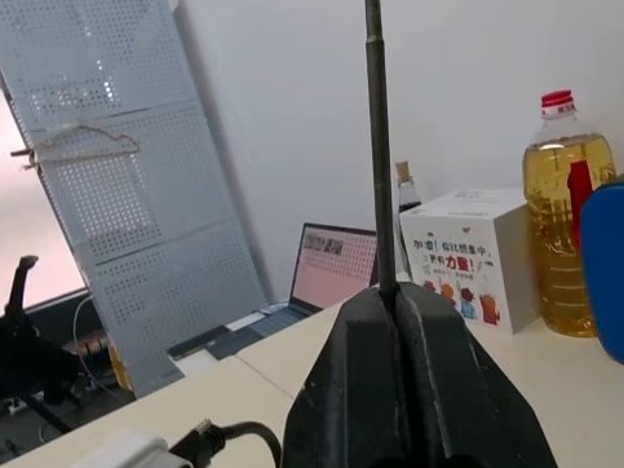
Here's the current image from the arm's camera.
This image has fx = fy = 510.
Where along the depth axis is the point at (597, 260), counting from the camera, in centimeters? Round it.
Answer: Depth: 49 centimeters.
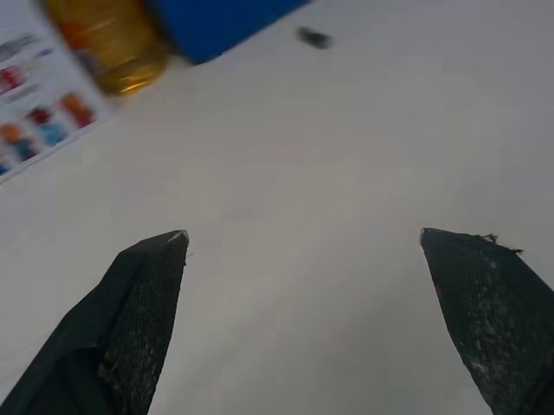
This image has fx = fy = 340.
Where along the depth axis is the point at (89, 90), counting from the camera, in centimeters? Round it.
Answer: Depth: 39 centimeters.
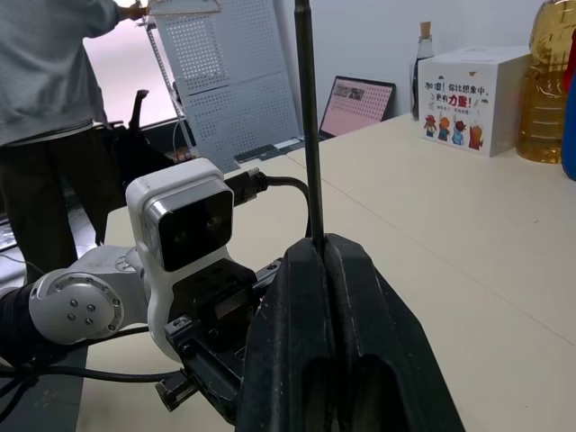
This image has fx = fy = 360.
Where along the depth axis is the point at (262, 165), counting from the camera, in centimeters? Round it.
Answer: Depth: 79 centimeters.
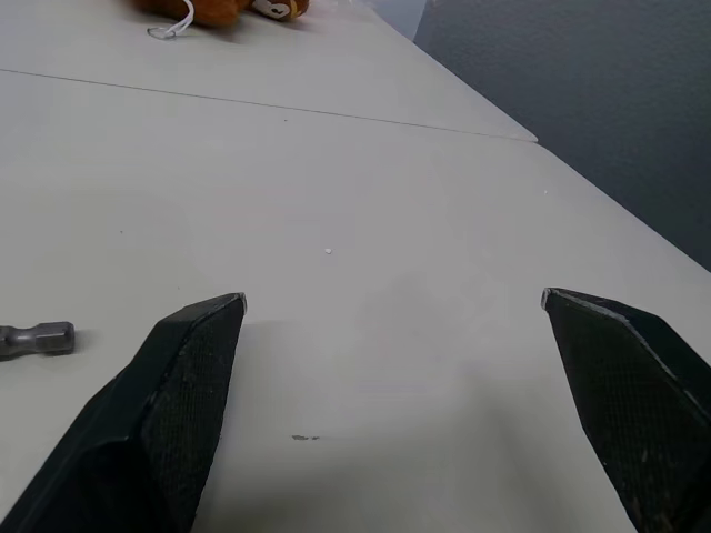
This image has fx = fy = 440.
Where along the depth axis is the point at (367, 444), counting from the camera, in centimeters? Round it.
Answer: Depth: 11 centimeters.
